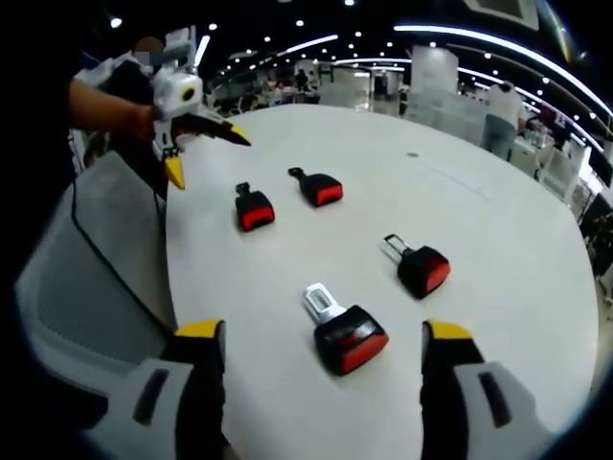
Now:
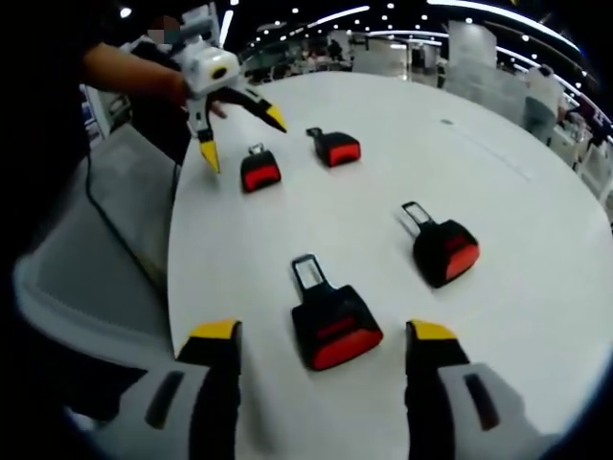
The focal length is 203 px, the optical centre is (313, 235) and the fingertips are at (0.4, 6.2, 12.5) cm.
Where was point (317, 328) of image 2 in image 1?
[339, 339]
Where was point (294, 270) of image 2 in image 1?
[305, 298]
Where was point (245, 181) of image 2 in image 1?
[243, 221]
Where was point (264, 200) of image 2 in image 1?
[262, 239]
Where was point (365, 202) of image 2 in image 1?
[352, 237]
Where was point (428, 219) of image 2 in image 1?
[406, 248]
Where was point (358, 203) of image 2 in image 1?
[346, 238]
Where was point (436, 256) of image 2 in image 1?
[417, 274]
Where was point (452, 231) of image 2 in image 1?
[427, 254]
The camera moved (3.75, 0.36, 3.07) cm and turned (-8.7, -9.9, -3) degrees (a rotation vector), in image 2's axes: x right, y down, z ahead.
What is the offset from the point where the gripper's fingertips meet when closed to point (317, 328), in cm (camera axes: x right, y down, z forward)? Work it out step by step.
Match in image 1: (339, 339)
Lens distortion: small
With the camera's turn undone = (339, 339) rotated by (8.7, 9.9, 3) degrees = (368, 307)
Parallax in x = 368 - 317 = 51 px
Pixels from centre = 368 - 313 = 55 px
Depth = (focal length · move right - pixels from centre · move ahead) / parallax = (203 · 3.75 - 55 · 3.07) / 51 = (761.25 - 168.85) / 51 = 592.4 / 51 = 11.6 cm
Right of the camera ≈ 0.3 cm
Down from the camera ≈ 5.7 cm
Offset = (right, down, depth) - fingertips = (0.3, 5.7, 11.6) - (0.4, 6.2, 12.5) = (-0.1, -0.5, -0.9) cm
Between the fingers? yes
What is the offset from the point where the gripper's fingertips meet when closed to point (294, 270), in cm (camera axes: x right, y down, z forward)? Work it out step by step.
Match in image 1: (305, 298)
Lens distortion: small
With the camera's turn undone = (305, 298) rotated by (8.7, 9.9, 3) degrees = (338, 266)
Parallax in x = 338 - 294 = 44 px
Pixels from centre = 338 - 313 = 25 px
Depth = (focal length · move right - pixels from centre · move ahead) / parallax = (203 · 3.75 - 25 · 3.07) / 44 = (761.25 - 76.75) / 44 = 684.5 / 44 = 15.6 cm
Right of the camera = (x - centre x) · depth / focal length = (294 - 313) · 15.6 / 203 = -1.5 cm
Down from the camera = (y - centre y) · depth / focal length = (270 - 235) · 15.6 / 203 = 2.7 cm
Offset = (right, down, depth) - fingertips = (-1.5, 2.7, 15.6) - (0.4, 6.2, 12.5) = (-1.9, -3.5, 3.1) cm
Between the fingers? no
